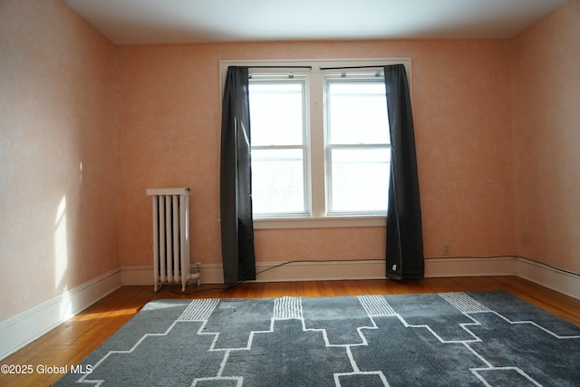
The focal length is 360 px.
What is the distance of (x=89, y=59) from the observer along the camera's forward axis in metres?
3.26

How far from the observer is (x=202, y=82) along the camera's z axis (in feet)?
12.3

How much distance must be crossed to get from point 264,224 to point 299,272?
623mm

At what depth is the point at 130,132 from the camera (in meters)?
3.73

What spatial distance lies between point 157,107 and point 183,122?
31 centimetres

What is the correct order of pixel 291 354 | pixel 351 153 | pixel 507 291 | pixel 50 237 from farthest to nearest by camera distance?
pixel 351 153
pixel 507 291
pixel 50 237
pixel 291 354

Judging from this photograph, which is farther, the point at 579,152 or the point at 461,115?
the point at 461,115

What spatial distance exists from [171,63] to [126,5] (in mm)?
800

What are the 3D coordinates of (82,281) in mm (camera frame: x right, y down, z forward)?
(-1762, 748, 3072)

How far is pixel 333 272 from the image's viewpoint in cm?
378

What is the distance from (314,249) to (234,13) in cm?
237

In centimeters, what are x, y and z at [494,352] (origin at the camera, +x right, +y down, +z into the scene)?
(117, 91, 206)

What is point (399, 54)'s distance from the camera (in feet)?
12.5

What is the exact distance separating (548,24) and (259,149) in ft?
9.65

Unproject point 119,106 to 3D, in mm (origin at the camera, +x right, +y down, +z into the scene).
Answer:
(-1763, -898, 3727)

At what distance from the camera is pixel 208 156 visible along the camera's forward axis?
374 cm

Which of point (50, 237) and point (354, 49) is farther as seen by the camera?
point (354, 49)

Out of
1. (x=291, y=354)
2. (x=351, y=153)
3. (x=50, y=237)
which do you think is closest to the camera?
(x=291, y=354)

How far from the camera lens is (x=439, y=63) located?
380 cm

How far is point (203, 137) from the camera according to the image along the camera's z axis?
3.74 m

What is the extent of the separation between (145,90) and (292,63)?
5.06ft

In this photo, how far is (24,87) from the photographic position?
242 cm

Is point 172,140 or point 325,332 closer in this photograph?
point 325,332
